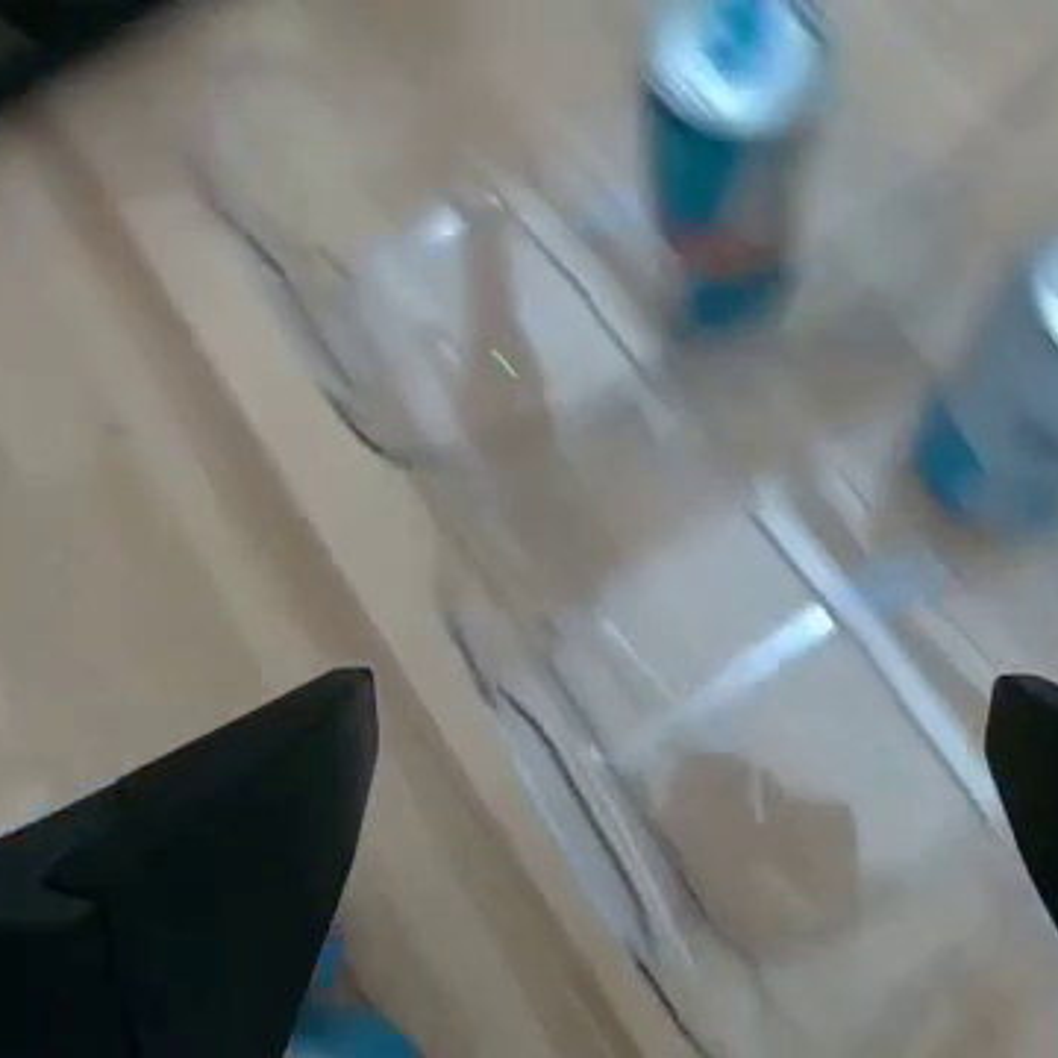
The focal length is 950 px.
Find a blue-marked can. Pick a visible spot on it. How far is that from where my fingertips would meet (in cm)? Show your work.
Where the fingertips would meet: at (688, 697), depth: about 10.9 cm
Blue-marked can: at (739, 48), depth: about 25.3 cm
Forward = object depth - fingertip depth = 25.3 - 10.9 = 14.4 cm
Right of the fingertips: about 2.8 cm
Down from the fingertips: about -14.9 cm
Distance = sqrt(forward^2 + right^2 + down^2) = sqrt(14.4^2 + 2.8^2 + (-14.9)^2) = 20.9 cm
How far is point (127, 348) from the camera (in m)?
0.41
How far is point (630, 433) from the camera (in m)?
0.38
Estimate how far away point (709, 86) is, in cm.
25.2
